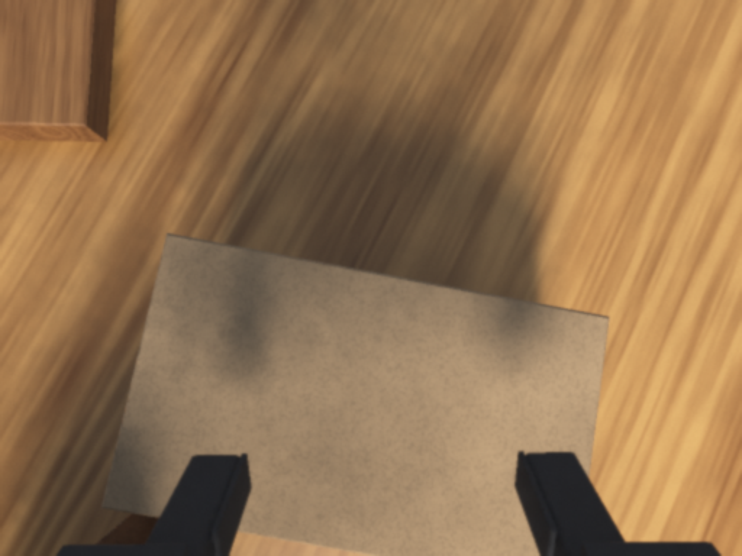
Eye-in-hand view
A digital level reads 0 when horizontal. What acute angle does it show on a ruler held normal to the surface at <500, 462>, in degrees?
90 degrees

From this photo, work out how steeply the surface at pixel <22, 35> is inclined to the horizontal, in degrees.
0 degrees

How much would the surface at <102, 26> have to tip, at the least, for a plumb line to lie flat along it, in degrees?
0 degrees

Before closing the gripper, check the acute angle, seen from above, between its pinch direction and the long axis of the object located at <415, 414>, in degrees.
11 degrees

